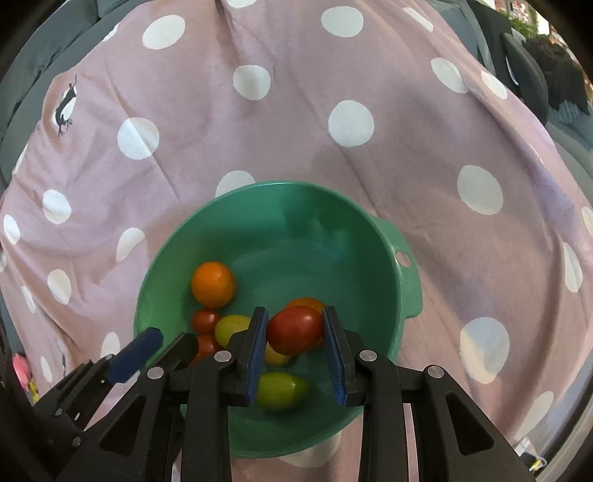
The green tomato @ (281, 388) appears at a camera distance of 14.5 cm.
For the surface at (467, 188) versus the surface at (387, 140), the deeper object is the surface at (387, 140).
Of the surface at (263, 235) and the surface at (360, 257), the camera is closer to the surface at (360, 257).
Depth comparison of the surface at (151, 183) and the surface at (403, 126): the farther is the surface at (151, 183).
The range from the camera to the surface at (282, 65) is 26.4 cm.
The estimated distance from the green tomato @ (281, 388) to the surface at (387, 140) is 29.8 cm.
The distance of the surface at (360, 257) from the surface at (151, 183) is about 32.1 cm.
